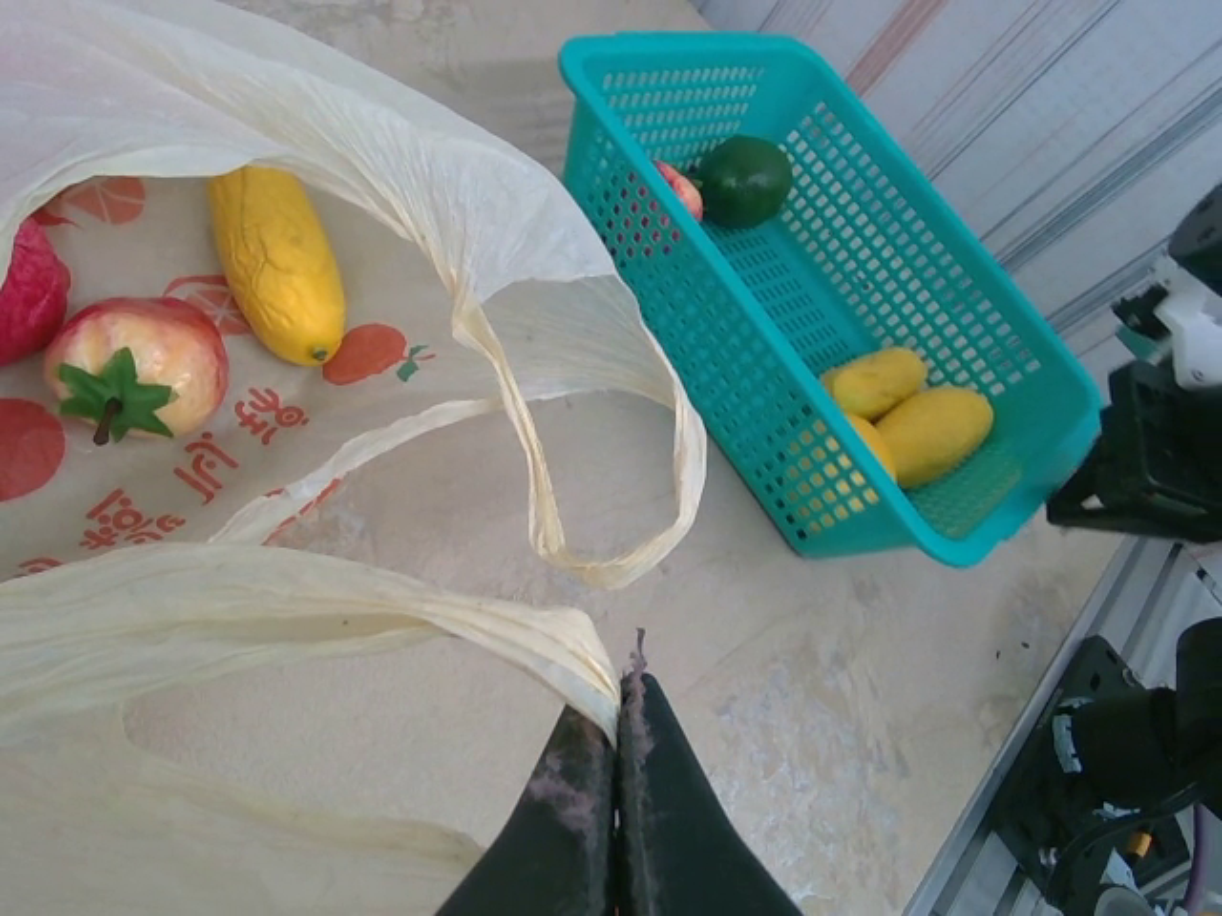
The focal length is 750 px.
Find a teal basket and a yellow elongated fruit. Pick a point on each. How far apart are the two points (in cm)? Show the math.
Teal basket: at (867, 266), depth ≈ 56.4 cm
Yellow elongated fruit: at (277, 258), depth ≈ 33.0 cm
Gap in the image plane ≈ 35.0 cm
Depth gap = 56.4 - 33.0 = 23.4 cm
Total distance = √(gap in the image plane² + depth gap²) = √(35.0² + 23.4²) = 42.1 cm
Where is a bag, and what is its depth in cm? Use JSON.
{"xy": [184, 90], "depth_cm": 25.2}
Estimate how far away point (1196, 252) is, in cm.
34.5
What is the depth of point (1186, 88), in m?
0.555
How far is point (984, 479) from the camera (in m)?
0.440
